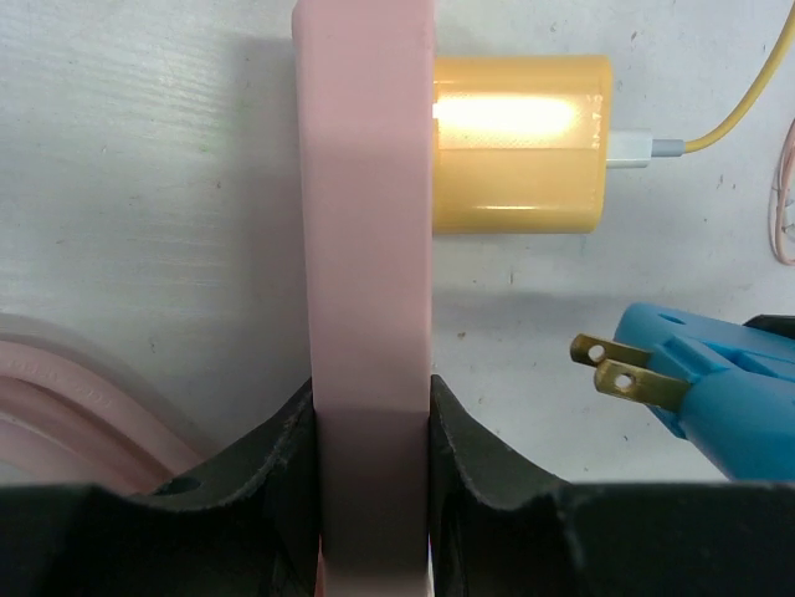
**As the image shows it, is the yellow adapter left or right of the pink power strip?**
Right

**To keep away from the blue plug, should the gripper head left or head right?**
Left

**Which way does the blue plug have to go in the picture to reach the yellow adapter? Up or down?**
Up

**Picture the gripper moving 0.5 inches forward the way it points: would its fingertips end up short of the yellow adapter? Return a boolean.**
True

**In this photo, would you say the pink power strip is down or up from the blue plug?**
Up

